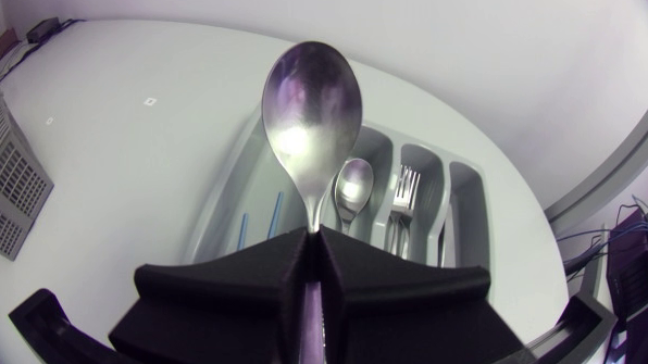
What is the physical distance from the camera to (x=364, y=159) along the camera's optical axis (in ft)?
0.925

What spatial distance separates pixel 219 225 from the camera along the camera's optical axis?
19.6 cm

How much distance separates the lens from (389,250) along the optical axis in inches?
9.69

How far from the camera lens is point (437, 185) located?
0.837 ft

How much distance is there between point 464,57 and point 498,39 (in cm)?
8.6

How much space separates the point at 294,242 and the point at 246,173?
0.586 feet

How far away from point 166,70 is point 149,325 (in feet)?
1.412

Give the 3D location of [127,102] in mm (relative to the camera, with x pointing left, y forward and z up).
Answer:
(297, 272, 115)

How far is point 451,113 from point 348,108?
0.428 m

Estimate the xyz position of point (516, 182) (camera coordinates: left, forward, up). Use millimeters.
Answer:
(-383, 381, -7)

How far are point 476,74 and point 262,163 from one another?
17.93 inches

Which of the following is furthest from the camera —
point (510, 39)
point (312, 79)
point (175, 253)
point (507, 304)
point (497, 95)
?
point (497, 95)

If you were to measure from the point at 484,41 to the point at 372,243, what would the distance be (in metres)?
0.434

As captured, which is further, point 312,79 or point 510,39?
point 510,39

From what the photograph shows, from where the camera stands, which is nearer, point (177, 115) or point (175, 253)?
point (175, 253)

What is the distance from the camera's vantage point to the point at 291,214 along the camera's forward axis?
0.811 ft

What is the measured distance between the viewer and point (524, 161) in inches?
20.91

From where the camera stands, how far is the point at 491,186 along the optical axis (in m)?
0.351

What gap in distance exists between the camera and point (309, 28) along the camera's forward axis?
424 millimetres

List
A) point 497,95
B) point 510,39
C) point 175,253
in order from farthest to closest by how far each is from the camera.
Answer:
point 497,95 → point 510,39 → point 175,253

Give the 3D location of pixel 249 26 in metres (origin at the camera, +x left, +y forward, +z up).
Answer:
(0.159, 0.438, 0.333)

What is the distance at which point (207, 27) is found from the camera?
42.0 centimetres
